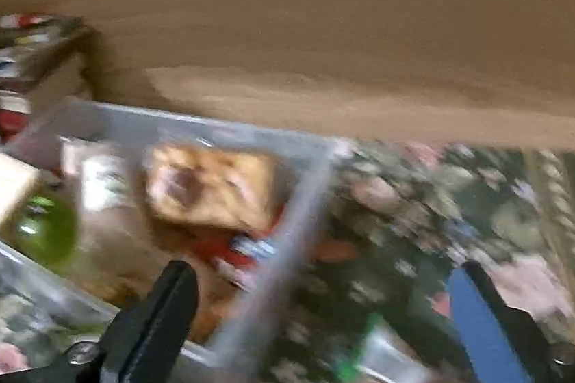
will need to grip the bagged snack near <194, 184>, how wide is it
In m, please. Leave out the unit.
0.046

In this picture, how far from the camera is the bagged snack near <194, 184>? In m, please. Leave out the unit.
0.236

